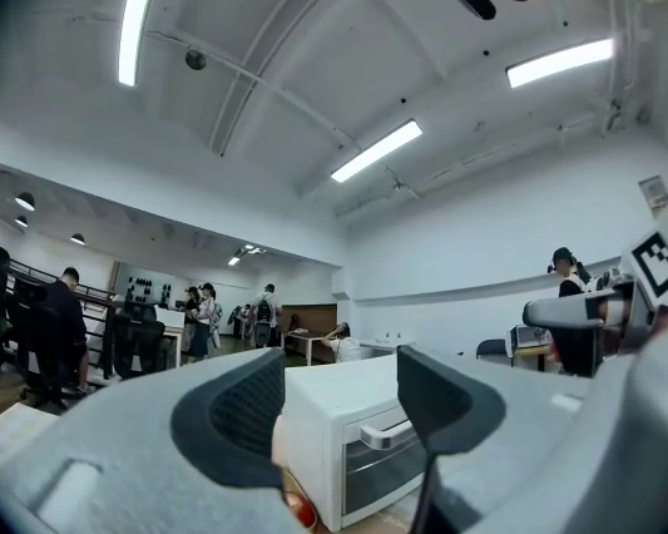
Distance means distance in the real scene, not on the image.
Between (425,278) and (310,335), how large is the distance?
2.593 m

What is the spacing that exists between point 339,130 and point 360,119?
0.552 m

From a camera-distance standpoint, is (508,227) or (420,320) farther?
(420,320)

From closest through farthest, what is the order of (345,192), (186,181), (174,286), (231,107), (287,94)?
(287,94) → (231,107) → (186,181) → (345,192) → (174,286)

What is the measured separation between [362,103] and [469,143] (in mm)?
1546

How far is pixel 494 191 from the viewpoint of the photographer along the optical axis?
1.965 meters

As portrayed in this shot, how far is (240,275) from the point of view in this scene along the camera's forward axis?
4995 mm

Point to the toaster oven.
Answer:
(354, 443)

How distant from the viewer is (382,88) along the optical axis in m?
1.542

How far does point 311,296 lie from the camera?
16.147 ft

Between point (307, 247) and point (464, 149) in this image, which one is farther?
point (307, 247)

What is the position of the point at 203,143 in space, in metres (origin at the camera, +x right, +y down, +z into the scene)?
(-2.028, -1.856, 2.256)

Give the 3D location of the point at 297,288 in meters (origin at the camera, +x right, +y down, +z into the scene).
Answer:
(-1.055, 0.639, 5.430)

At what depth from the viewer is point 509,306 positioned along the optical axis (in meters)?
1.784

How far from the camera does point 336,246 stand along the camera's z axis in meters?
3.812

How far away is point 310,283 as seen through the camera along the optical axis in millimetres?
5061

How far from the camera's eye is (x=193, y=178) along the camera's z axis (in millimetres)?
2172

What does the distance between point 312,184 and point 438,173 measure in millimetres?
2004
